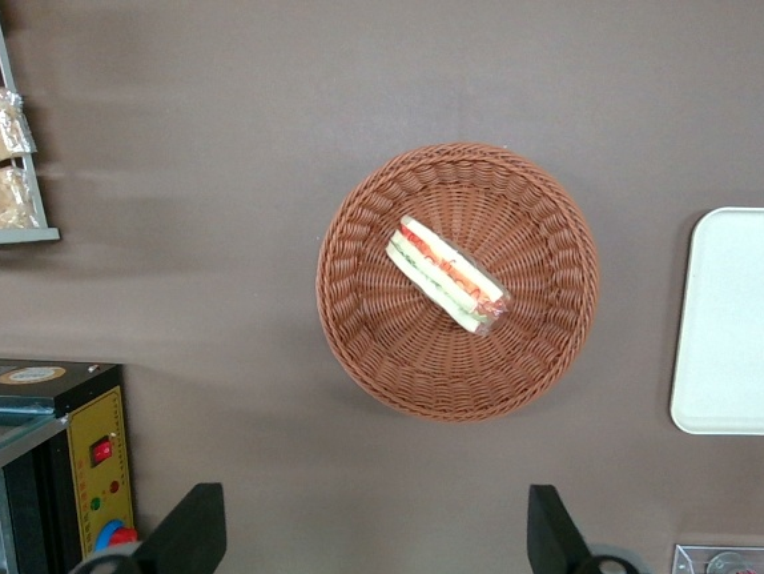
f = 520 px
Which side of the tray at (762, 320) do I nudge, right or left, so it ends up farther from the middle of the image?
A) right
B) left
B)
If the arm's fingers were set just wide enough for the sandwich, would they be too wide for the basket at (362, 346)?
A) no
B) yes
A)
